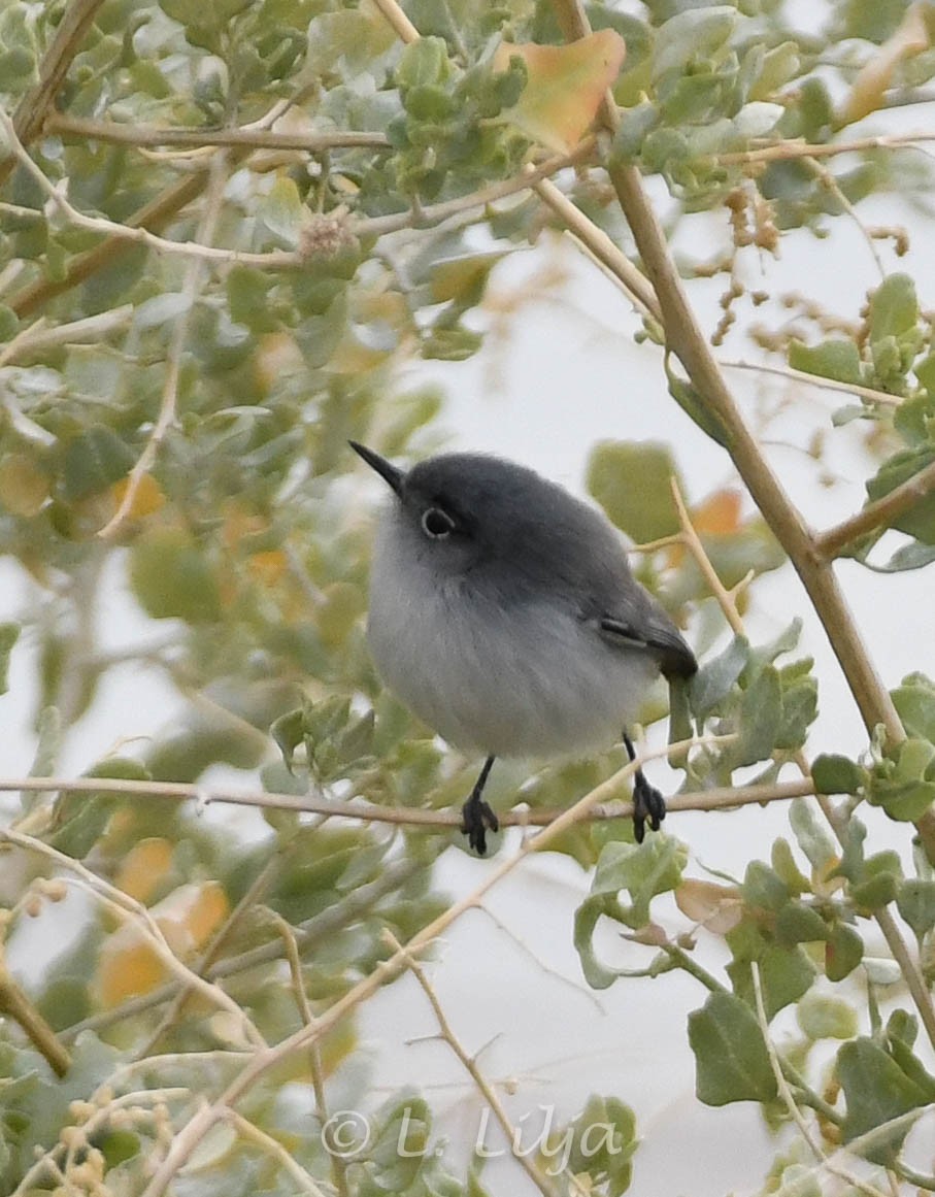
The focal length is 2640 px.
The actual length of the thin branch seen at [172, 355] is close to 0.056 metres.
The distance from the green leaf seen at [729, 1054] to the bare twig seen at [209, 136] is 0.141 metres.
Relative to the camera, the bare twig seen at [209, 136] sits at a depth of 0.352 metres.
